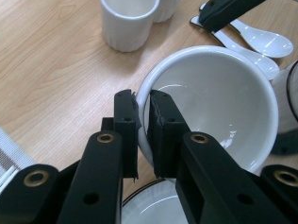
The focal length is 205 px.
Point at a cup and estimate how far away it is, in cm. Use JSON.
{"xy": [210, 106], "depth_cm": 11.4}
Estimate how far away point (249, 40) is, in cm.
28.1
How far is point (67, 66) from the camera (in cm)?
25.4
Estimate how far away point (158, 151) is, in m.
0.083
